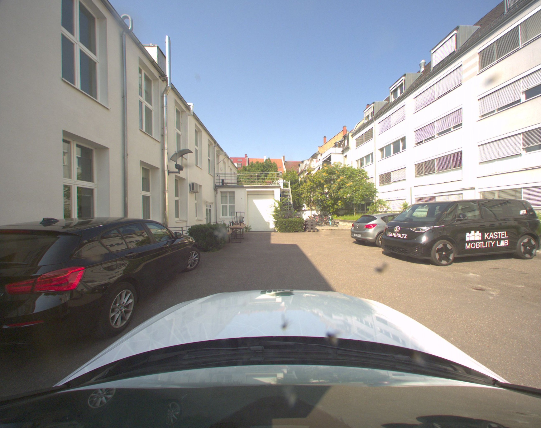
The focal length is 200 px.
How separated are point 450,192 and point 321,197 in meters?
11.6

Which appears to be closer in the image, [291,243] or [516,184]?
[291,243]

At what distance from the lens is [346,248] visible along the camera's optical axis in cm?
854

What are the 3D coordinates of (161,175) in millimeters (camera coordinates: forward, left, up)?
(9221, 5122, 1670)

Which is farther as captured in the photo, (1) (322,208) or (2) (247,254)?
(1) (322,208)

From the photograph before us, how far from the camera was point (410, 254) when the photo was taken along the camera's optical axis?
6.02 m

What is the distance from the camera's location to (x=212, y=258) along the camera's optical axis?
21.7 ft

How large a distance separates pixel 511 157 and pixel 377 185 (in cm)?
1237

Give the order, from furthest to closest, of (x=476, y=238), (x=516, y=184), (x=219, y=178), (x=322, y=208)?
(x=322, y=208) > (x=219, y=178) > (x=516, y=184) > (x=476, y=238)

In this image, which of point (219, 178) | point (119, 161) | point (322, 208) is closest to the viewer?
point (119, 161)

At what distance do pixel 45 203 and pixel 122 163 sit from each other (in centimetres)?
274

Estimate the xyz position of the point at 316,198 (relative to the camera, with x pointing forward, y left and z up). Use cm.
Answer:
(2398, -500, 169)

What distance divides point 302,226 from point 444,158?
1534 cm

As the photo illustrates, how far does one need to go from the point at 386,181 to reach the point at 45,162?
84.7 ft

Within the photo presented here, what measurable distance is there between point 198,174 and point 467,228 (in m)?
13.8

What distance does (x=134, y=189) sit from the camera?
7364 mm

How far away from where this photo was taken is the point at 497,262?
19.1 ft

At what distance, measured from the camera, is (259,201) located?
733 inches

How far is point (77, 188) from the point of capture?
5618 millimetres

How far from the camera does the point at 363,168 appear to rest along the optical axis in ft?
78.6

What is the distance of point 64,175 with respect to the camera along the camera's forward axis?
489 cm

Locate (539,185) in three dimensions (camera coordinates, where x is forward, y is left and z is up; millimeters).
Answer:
(10748, -14074, 1452)
